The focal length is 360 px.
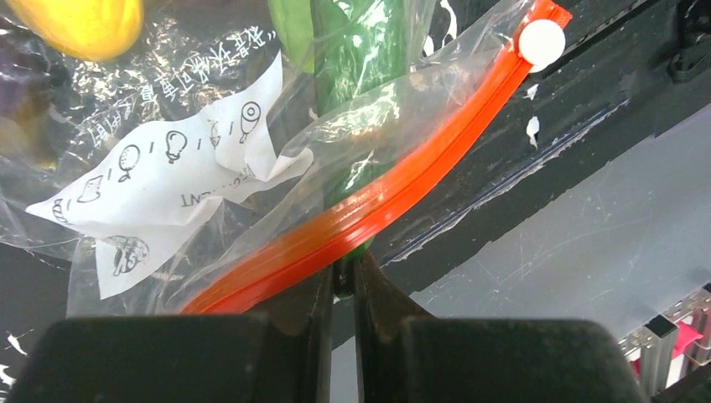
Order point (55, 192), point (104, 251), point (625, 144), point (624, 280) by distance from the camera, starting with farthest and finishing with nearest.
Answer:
point (624, 280) → point (625, 144) → point (104, 251) → point (55, 192)

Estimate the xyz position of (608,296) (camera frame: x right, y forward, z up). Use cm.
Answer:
(33.9, 46.7, -11.9)

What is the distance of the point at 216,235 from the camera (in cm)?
20.5

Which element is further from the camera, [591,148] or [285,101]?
[591,148]

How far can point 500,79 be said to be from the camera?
0.116 metres

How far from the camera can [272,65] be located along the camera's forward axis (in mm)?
175

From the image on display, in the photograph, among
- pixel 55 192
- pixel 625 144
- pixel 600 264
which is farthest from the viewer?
pixel 600 264

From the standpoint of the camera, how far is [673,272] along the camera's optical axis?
497mm

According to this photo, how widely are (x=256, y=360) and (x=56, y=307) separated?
10.28 inches

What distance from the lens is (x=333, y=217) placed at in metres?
0.102

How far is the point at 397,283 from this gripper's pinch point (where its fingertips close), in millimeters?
178

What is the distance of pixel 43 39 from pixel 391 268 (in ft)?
0.834

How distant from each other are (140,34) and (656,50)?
1.169ft

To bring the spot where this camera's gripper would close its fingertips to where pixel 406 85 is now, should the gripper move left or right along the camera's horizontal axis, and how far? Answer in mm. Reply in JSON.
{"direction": "right", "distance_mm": 27}

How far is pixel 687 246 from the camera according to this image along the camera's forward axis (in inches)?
18.48

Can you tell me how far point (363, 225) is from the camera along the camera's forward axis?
4.09 inches

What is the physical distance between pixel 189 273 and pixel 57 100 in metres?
0.105

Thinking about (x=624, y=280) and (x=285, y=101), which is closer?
(x=285, y=101)

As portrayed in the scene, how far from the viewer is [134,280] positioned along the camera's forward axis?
0.649 feet

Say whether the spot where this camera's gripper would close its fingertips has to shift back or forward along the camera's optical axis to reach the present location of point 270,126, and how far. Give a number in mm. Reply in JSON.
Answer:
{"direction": "forward", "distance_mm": 40}

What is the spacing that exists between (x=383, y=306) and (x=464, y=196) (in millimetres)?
230

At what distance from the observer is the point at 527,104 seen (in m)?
0.267

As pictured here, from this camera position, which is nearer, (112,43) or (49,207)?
(112,43)

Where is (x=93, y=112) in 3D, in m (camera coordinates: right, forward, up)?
(-0.114, 0.160, 0.041)

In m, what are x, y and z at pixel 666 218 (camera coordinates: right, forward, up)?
(0.368, 0.415, -0.016)

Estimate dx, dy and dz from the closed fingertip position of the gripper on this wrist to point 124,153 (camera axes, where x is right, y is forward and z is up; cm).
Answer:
(-10.4, 2.0, 4.2)

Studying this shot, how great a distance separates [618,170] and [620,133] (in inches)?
1.74
